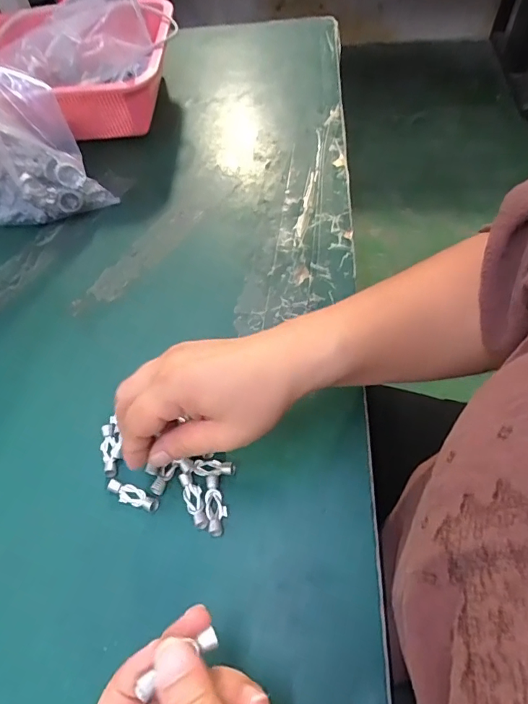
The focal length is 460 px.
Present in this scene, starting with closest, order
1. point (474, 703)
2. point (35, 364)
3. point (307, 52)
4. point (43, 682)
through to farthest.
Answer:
point (474, 703) < point (43, 682) < point (35, 364) < point (307, 52)

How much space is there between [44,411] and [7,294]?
0.14 m

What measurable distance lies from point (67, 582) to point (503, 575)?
9.99 inches

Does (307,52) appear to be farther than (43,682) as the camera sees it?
Yes

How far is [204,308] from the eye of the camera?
1.324 feet

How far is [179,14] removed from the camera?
193.7cm

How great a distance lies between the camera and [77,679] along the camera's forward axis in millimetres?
270

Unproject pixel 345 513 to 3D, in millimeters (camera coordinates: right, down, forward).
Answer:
(52, 104, 305)

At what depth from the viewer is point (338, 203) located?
0.46 m

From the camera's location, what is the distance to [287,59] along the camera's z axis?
1.965 feet

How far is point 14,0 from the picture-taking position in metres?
0.56

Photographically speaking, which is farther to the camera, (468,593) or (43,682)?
(43,682)

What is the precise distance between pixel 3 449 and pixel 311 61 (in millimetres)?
587

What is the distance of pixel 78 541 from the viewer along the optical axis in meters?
0.31

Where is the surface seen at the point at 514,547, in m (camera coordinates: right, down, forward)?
(0.094, 0.073, 0.182)

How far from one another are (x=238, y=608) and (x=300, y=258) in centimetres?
28.0

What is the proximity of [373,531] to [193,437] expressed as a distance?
0.13 m

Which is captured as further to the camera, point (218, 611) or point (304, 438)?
point (304, 438)

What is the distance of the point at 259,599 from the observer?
280 mm

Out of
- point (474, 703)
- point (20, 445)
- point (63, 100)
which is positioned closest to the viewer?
point (474, 703)

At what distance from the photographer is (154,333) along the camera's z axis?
394mm

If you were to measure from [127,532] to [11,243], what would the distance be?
327 mm

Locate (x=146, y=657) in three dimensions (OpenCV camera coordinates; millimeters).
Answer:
(-50, 129, 201)
